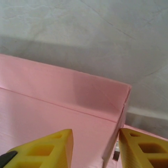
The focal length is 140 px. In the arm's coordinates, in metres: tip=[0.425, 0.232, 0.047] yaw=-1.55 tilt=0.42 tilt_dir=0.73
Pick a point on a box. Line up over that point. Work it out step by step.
Box: pixel (53, 105)
Going straight down, the gripper lands at: (104, 119)
Offset right in the picture ≈ -0.052 m
Offset up in the picture ≈ 0.008 m
Picture right, in the arm's axes = (cos(yaw), sin(yaw)) = (cos(-1.55), sin(-1.55)) = (0.021, -1.000)
Picture up, in the arm's axes = (-sin(yaw), cos(yaw)) = (1.000, 0.021)
Move = offset right × picture right + offset up × picture up = -0.052 × (0.021, -1.000) + 0.008 × (1.000, 0.021) = (0.007, 0.052) m
New position = tip + move = (0.425, 0.232) + (0.007, 0.052) = (0.432, 0.284) m
Distance to move = √(0.007² + 0.052²) = 0.052 m
Lined up before the move (within 0.02 m)? 0.052 ≥ 0.02, so no
